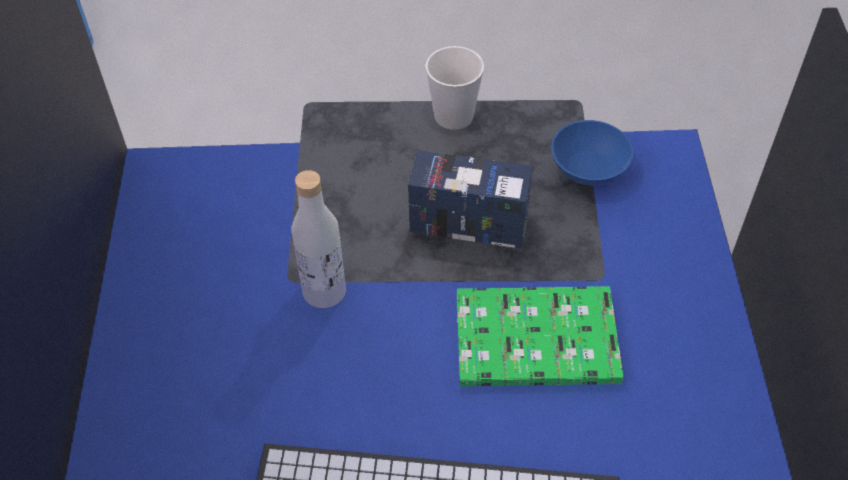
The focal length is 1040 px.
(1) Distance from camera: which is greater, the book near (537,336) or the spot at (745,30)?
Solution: the spot at (745,30)
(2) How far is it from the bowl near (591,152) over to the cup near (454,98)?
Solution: 0.22 m
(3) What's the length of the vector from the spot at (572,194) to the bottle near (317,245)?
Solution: 0.43 m
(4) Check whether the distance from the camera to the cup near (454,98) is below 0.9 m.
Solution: no
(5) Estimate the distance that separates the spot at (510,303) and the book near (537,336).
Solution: 0.06 m
